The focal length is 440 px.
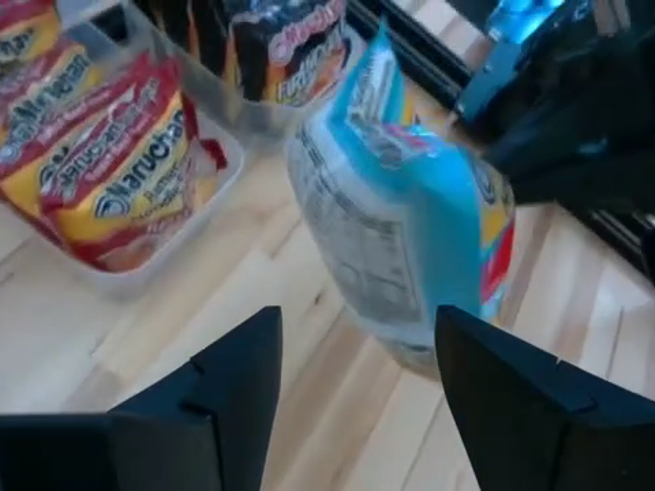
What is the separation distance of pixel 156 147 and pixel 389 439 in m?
0.29

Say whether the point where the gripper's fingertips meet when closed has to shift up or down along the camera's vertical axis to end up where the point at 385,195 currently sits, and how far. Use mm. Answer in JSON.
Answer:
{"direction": "up", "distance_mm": 33}

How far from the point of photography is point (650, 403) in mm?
62

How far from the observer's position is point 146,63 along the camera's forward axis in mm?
295

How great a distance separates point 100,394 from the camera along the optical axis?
11.99 inches

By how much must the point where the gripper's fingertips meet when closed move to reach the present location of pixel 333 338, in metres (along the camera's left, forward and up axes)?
(0.002, 0.281, -0.063)

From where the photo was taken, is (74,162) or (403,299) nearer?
(403,299)

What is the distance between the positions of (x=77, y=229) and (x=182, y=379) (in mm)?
222

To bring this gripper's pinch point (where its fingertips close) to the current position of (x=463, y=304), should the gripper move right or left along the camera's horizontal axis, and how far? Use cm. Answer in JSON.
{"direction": "right", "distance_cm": 3.1}

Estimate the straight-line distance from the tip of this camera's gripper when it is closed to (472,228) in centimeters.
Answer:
4.0

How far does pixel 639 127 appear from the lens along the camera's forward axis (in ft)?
0.52

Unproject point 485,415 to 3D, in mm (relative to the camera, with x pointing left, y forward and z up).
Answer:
(-29, 82, -32)

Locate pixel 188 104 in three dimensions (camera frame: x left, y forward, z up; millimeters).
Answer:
(93, 296, 95)

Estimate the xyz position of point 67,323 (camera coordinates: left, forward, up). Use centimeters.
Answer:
(18.8, 31.4, -5.7)

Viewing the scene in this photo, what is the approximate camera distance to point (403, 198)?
0.374 ft

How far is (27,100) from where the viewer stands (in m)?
0.28

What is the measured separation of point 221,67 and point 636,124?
0.31 m

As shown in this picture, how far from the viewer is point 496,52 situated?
630 mm

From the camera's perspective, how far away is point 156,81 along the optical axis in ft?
0.92

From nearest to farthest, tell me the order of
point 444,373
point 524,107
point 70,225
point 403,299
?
point 444,373 → point 403,299 → point 70,225 → point 524,107

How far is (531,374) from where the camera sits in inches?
2.77

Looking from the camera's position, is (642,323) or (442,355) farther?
(642,323)

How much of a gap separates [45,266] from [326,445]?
0.841 ft

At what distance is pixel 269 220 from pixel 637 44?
0.31m

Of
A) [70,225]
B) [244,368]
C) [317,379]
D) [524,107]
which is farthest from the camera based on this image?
[524,107]

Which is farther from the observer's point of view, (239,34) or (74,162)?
(239,34)

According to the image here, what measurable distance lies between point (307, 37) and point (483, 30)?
42.7 centimetres
